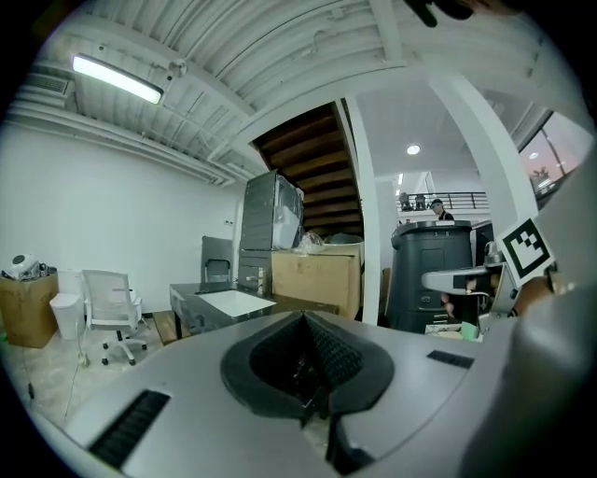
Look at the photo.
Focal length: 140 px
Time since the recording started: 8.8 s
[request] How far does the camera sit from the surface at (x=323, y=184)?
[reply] 84.0 in
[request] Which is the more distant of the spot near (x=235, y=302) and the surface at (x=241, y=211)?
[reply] The surface at (x=241, y=211)
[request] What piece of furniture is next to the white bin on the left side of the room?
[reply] A white office chair
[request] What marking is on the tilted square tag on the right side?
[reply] It has a black and white blocky pattern, like a printed visual marker.
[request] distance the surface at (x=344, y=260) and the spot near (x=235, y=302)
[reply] 24.7 in
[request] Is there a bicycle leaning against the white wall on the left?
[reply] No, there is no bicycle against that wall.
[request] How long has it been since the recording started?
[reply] It has been 8.8 seconds since the recording started.
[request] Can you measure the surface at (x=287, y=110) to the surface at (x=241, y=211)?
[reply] 96.3 in
